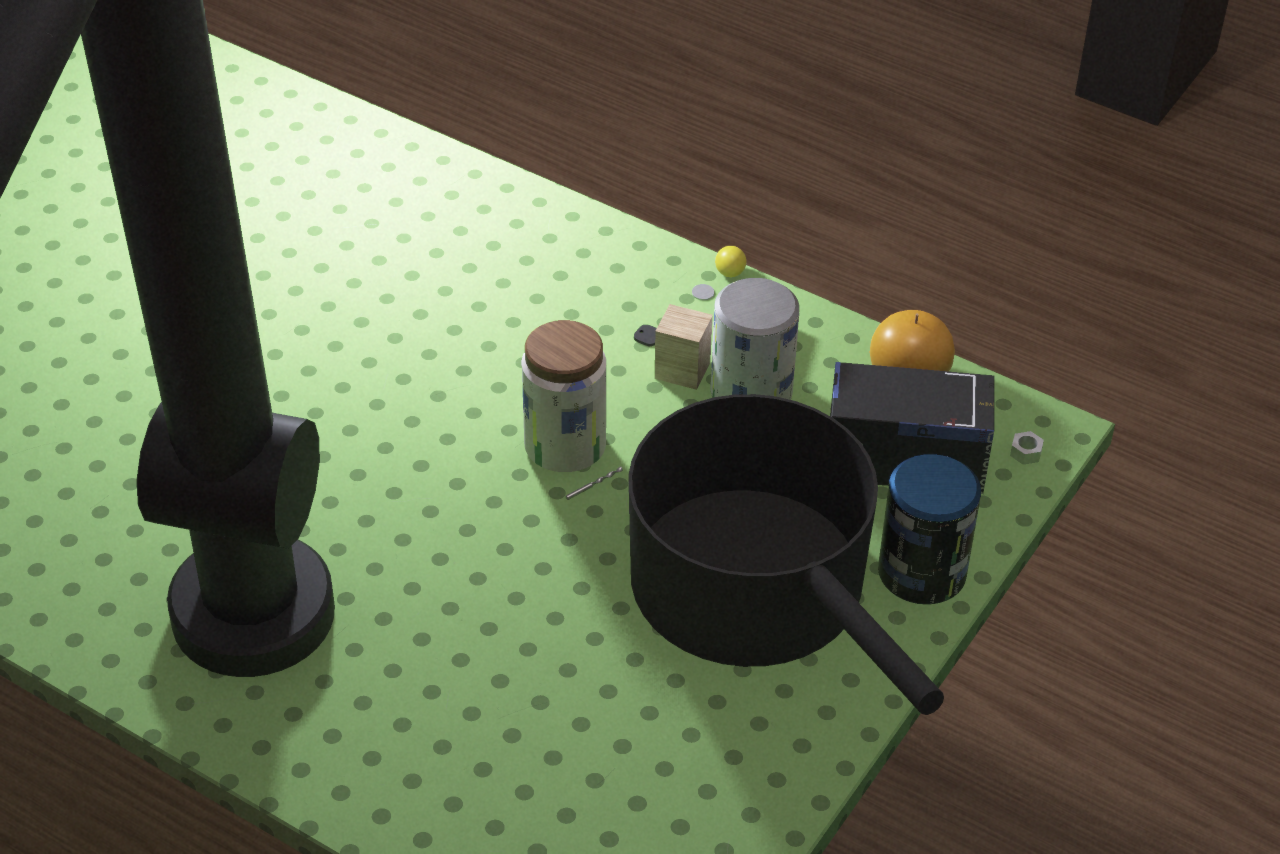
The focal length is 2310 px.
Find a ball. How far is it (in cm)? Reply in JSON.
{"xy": [730, 261], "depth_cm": 217.1}
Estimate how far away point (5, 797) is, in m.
2.550
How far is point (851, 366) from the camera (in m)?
1.994
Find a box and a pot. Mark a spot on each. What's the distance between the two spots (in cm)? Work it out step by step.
Box: at (916, 414), depth ≈ 195.4 cm
Pot: at (758, 518), depth ≈ 197.0 cm
Gap across the image ≈ 16.0 cm
Depth gap = 197.0 − 195.4 = 1.6 cm
Total distance = √(gap across the image² + depth gap²) = √(16.0² + 1.6²) = 16.1 cm
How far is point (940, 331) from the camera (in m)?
2.049
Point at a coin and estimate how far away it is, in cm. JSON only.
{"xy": [703, 292], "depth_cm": 217.4}
